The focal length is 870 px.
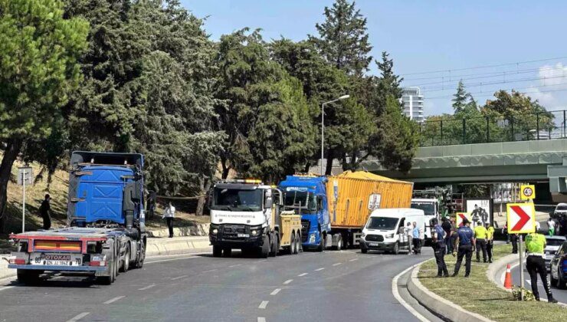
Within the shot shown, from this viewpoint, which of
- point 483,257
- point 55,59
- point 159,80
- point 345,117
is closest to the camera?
point 55,59

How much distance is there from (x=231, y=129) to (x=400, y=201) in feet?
41.4

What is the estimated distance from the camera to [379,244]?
45.6 m

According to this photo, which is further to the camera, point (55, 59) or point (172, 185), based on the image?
point (172, 185)

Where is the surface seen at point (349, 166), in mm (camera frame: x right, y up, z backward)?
(5738, -503, -76312)

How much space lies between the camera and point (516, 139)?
70375 mm

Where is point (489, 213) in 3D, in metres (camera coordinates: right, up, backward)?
(12.48, -3.18, -52.84)

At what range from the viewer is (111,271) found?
21953mm

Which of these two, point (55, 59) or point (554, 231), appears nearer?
point (55, 59)

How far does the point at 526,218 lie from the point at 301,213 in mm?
25299

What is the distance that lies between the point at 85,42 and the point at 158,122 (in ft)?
46.5

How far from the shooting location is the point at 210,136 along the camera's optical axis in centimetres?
5122

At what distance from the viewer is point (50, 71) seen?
29.3 meters

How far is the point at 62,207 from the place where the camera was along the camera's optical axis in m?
49.2

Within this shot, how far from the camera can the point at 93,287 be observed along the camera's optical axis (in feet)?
69.6

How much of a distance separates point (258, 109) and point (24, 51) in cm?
3191

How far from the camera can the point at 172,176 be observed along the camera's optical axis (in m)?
46.2

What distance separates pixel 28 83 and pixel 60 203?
2197 cm

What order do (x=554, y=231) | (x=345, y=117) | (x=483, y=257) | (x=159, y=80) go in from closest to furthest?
(x=483, y=257), (x=159, y=80), (x=554, y=231), (x=345, y=117)

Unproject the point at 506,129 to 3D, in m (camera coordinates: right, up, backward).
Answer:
(18.44, 2.57, -72.19)

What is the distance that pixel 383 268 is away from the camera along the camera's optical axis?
3225 cm

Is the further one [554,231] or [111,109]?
[554,231]

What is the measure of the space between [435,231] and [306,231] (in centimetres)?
1826
